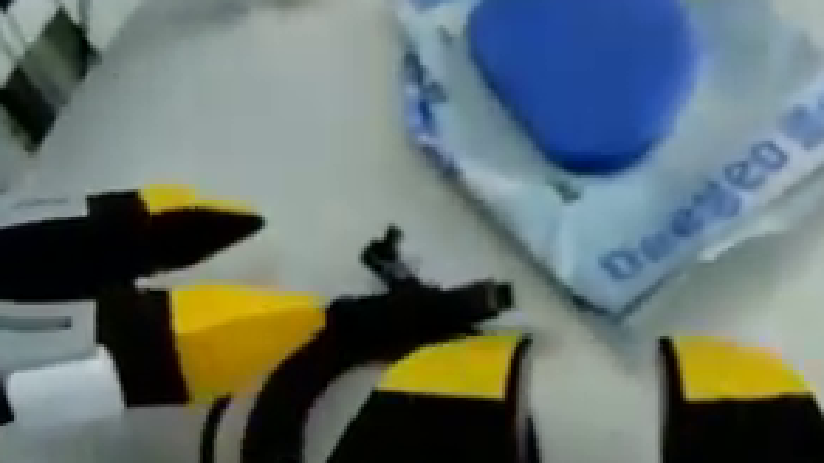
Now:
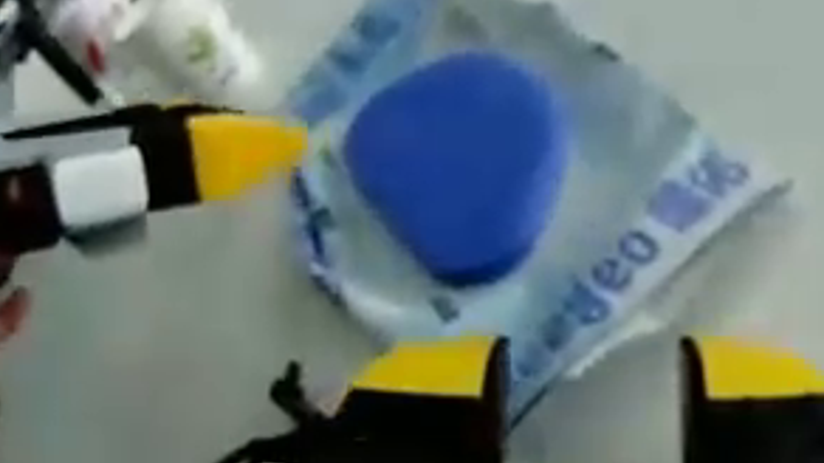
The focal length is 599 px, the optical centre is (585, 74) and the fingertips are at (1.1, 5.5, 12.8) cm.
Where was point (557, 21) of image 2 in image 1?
out of view
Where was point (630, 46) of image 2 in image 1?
out of view
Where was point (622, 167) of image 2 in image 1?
[754, 86]
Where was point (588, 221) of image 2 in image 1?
[718, 128]
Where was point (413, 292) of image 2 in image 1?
[531, 172]
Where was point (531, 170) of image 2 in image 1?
[662, 77]
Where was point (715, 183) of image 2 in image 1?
out of view
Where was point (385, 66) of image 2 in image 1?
out of view
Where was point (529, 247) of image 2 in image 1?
[655, 145]
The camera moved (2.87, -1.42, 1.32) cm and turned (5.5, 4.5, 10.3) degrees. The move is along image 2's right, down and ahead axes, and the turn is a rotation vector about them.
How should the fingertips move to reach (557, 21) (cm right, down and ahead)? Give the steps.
Match in image 1: out of view, so can't triangulate
Depth ≈ 22.4 cm
Right of the camera = (x - centre x) * depth / focal length = (557 - 585) * 22.4 / 599 = -1.0 cm
Down from the camera = (y - centre y) * depth / focal length = (21 - 74) * 22.4 / 599 = -2.0 cm
Offset = (right, down, depth) - fingertips = (-1.0, -2.0, 22.4) - (1.1, 5.5, 12.8) = (-2.1, -7.5, 9.6) cm
Would the fingertips close on that exact spot? no
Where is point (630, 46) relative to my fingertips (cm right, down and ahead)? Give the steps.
Match in image 1: out of view, so can't triangulate
Depth ≈ 22.0 cm
Right of the camera = (x - centre x) * depth / focal length = (630 - 585) * 22.0 / 599 = 1.7 cm
Down from the camera = (y - centre y) * depth / focal length = (46 - 74) * 22.0 / 599 = -1.0 cm
Offset = (right, down, depth) - fingertips = (1.7, -1.0, 22.0) - (1.1, 5.5, 12.8) = (0.6, -6.5, 9.2) cm
Would the fingertips close on that exact spot? no
